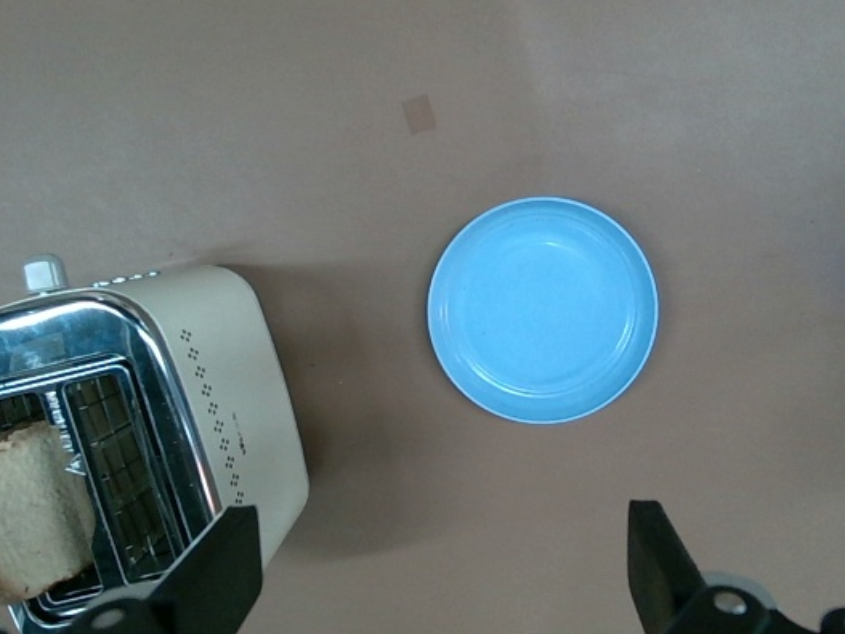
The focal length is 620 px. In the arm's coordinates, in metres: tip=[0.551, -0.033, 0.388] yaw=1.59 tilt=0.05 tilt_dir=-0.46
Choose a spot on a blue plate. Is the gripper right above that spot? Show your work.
Blue plate: at (541, 291)
Going straight down, the gripper lands at: (486, 292)
Error right in the picture ≈ 0.048 m
Error up in the picture ≈ 0.000 m
Picture right, in the arm's axes = (cos(yaw), sin(yaw)) = (cos(1.59), sin(1.59)) = (-0.019, 1.000)
Picture up, in the arm's axes = (-sin(yaw), cos(yaw)) = (-1.000, -0.019)
Move = error right · picture right + error up · picture up = 0.048 · (-0.019, 1.000) + 0.000 · (-1.000, -0.019) = (-0.001, 0.048) m
Goal = tip + move = (0.551, -0.033) + (-0.001, 0.048) = (0.550, 0.015) m
Length of the move = √((-0.001)² + 0.048²) = 0.048 m
Lined up (within 0.02 m)? 0.048 ≥ 0.02, so no
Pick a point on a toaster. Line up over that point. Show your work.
Toaster: at (153, 371)
Going straight down, the gripper lands at: (486, 292)
Error right in the picture ≈ -0.202 m
Error up in the picture ≈ -0.019 m
Picture right, in the arm's axes = (cos(yaw), sin(yaw)) = (cos(1.59), sin(1.59)) = (-0.019, 1.000)
Picture up, in the arm's axes = (-sin(yaw), cos(yaw)) = (-1.000, -0.019)
Move = error right · picture right + error up · picture up = -0.202 · (-0.019, 1.000) + (-0.019) · (-1.000, -0.019) = (0.023, -0.202) m
Goal = tip + move = (0.551, -0.033) + (0.023, -0.202) = (0.574, -0.235) m
Length of the move = √(0.023² + (-0.202)²) = 0.203 m
Lined up already (within 0.02 m)? 0.203 ≥ 0.02, so no
